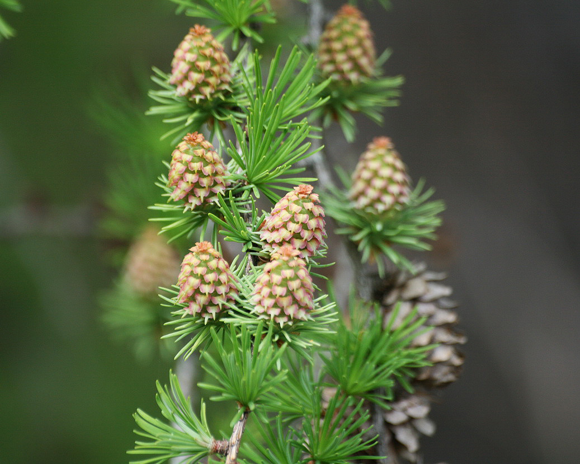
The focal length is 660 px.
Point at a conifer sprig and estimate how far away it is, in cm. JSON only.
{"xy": [387, 225], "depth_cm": 26.3}
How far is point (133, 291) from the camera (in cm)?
35.0
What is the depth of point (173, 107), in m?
0.238
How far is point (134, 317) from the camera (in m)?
0.351
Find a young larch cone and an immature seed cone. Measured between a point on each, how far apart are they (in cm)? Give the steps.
Young larch cone: pixel (205, 281), depth ~ 19.2 cm
Immature seed cone: pixel (284, 288), depth ~ 18.7 cm
Gap in the image plane ~ 2.3 cm
Depth gap = 19.2 - 18.7 = 0.5 cm
Distance = sqrt(gap in the image plane**2 + depth gap**2) = sqrt(2.3**2 + 0.5**2) = 2.4 cm
